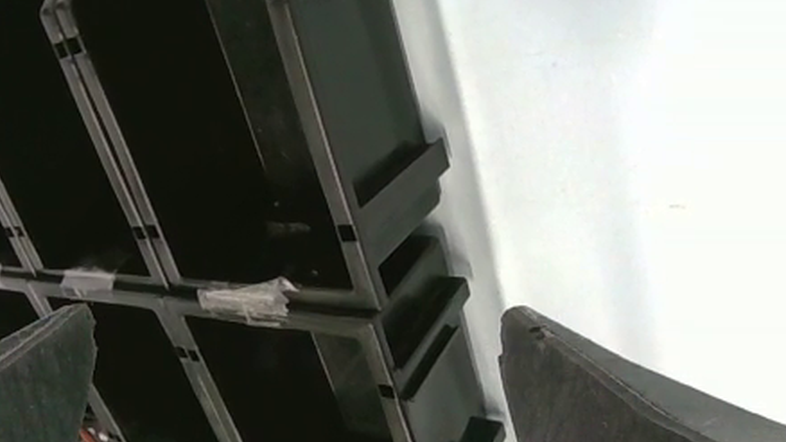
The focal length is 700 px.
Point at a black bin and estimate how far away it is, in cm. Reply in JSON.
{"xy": [218, 9], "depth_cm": 34.0}
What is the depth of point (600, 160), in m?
0.272
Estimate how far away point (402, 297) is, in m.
0.286
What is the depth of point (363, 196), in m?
0.260
